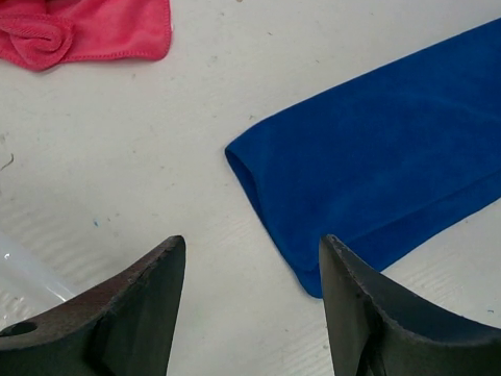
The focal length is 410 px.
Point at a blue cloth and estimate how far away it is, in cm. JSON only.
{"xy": [376, 164], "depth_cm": 36.0}
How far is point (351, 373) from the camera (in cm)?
9.5
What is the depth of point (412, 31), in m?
0.407
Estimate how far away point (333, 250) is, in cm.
12.3
